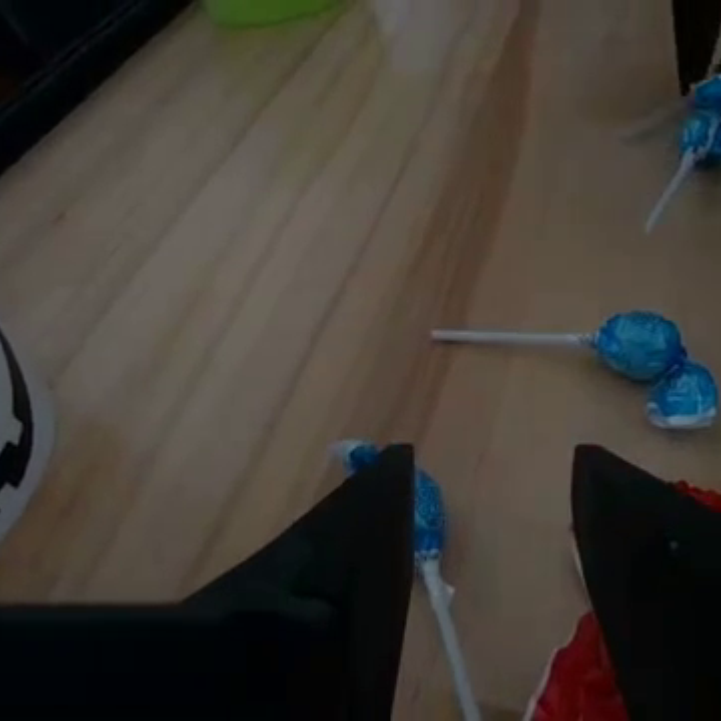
is the small blue-wrapped lollipop near (635,343) to the right of the robot's gripper? True or false?
true
Compared with the small blue-wrapped lollipop near (635,343), is the white stick near (435,589) further right or left in the photo?
left
Direction in the image for moving the small blue-wrapped lollipop near (635,343) to the white stick near (435,589)? Answer up or down.
down
Is it true that advancing the gripper 7.2 inches would make its fingertips overshoot the small blue-wrapped lollipop near (635,343)? True or false?
true
